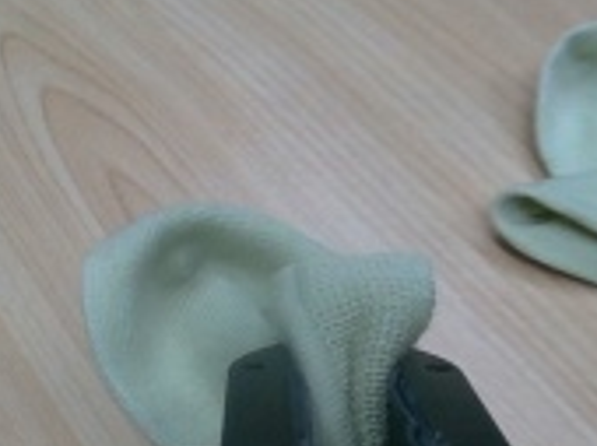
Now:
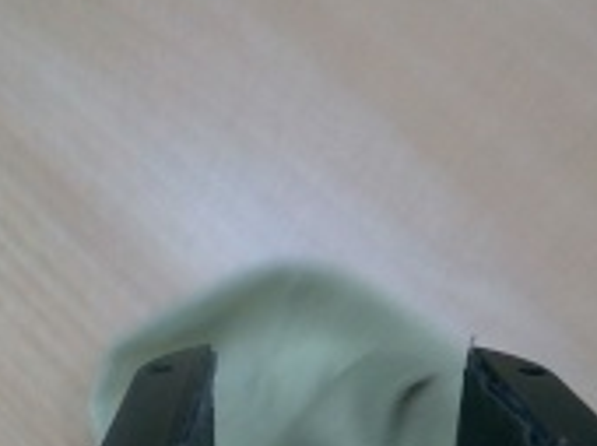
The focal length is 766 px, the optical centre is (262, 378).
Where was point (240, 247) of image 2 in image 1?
[504, 166]
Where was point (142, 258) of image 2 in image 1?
[428, 161]
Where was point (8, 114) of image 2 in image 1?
[321, 49]
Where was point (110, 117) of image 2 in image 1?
[400, 64]
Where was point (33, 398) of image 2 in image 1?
[348, 239]
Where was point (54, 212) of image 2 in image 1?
[359, 119]
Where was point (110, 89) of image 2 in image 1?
[399, 45]
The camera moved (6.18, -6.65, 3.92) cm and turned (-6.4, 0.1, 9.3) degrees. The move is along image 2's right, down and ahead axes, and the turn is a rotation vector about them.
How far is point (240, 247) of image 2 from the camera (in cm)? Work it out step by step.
In image 1: (504, 166)
Lens distortion: small
Without the rotation = (504, 166) rotated by (6.4, -0.1, -9.3) degrees = (466, 33)
Shift in x = 466 − 240 = 226 px
Pixels from centre = 466 − 262 = 204 px
Depth = (focal length × move right − pixels from centre × move ahead) ÷ shift = (766 × 6.18 − 204 × 3.92) ÷ 226 = (4733.88 − 799.68) ÷ 226 = 3934.2 ÷ 226 = 17.4 cm
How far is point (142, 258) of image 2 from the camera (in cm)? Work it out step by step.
In image 1: (428, 161)
Lens distortion: small
Without the rotation = (428, 161) rotated by (6.4, -0.1, -9.3) degrees = (388, 40)
Shift in x = 388 − 142 = 246 px
Pixels from centre = 388 − 262 = 126 px
Depth = (focal length × move right − pixels from centre × move ahead) ÷ shift = (766 × 6.18 − 126 × 3.92) ÷ 246 = (4733.88 − 493.92) ÷ 246 = 4239.96 ÷ 246 = 17.2 cm
